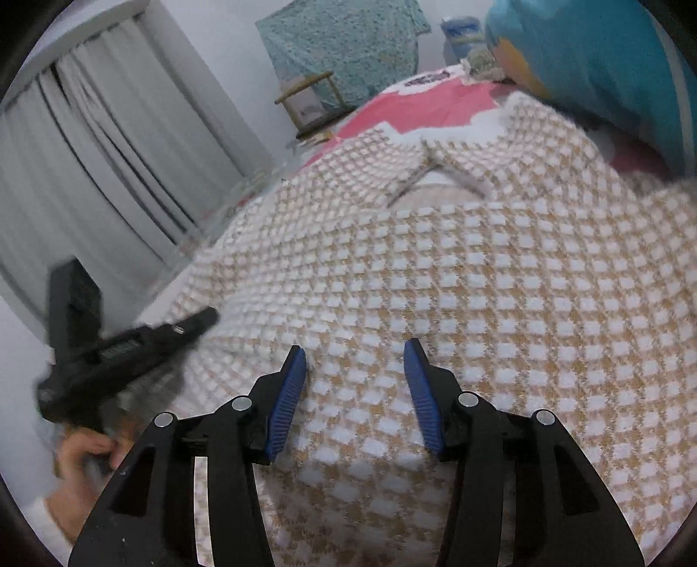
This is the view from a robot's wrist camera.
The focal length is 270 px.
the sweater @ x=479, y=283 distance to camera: 113 millimetres
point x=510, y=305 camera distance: 101 millimetres
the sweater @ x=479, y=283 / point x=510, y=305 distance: 18 millimetres
